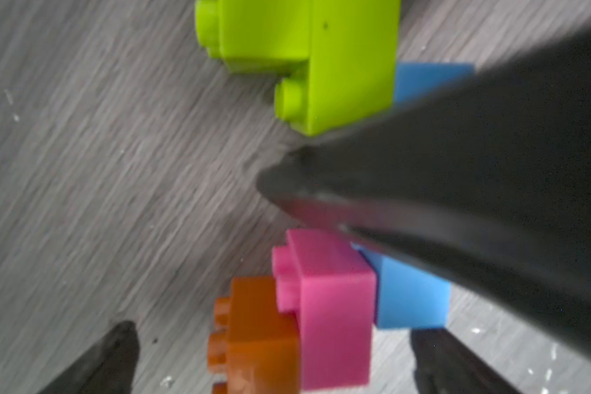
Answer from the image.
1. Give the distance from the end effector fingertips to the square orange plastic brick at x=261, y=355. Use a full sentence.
Measured at the fingertips, my distance to the square orange plastic brick at x=261, y=355 is 2.6 cm.
